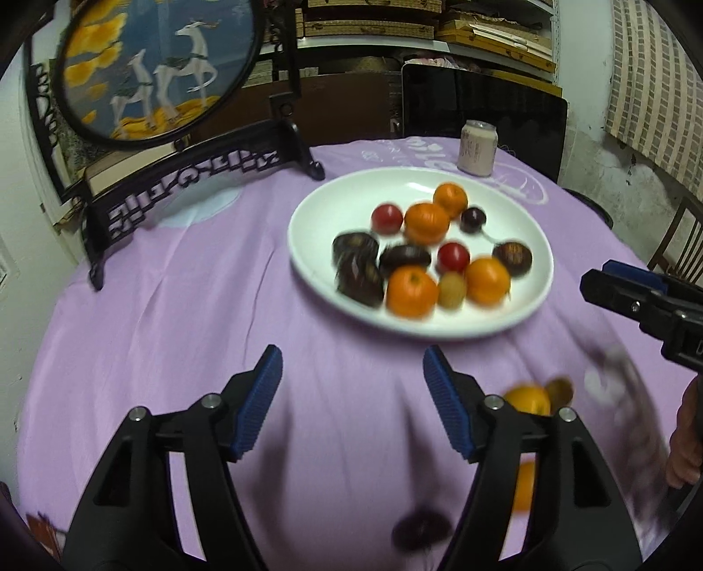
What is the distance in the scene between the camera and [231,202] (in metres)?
0.363

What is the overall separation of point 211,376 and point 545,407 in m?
0.222

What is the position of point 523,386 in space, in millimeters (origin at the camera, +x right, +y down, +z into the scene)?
(105, 66, 132)

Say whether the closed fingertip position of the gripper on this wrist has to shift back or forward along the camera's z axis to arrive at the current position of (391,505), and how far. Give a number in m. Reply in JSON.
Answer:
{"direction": "back", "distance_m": 0.020}

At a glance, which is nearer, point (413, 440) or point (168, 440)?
point (168, 440)

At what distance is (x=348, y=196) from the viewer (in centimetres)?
30.9

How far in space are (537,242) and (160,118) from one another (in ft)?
1.570

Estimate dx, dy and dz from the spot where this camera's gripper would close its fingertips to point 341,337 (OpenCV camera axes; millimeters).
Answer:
(-7, 8, 64)

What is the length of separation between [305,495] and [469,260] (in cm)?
21.0

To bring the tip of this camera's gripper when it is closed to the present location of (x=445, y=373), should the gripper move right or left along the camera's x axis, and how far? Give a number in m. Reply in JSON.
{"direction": "right", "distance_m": 0.036}

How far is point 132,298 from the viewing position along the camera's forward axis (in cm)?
22.6

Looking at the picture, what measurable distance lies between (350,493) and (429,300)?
137 mm

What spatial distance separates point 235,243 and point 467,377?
0.273 meters

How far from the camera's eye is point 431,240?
0.247 metres

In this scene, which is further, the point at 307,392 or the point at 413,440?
the point at 307,392

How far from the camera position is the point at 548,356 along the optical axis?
0.168 metres

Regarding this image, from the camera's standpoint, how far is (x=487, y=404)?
0.072m

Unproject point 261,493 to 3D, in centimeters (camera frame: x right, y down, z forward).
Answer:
(-5.3, 12.5, 11.4)

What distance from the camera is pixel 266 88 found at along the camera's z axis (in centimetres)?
81.2

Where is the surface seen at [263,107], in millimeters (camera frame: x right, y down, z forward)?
(-342, -667, 859)

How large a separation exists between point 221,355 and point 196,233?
0.204 m

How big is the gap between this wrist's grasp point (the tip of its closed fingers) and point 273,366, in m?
0.041

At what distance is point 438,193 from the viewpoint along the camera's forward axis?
0.276 meters

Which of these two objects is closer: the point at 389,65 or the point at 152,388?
the point at 152,388

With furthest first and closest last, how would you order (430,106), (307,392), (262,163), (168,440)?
(430,106), (262,163), (307,392), (168,440)

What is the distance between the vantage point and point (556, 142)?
988 millimetres

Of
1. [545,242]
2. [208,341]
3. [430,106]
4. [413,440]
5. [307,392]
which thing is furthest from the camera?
[430,106]
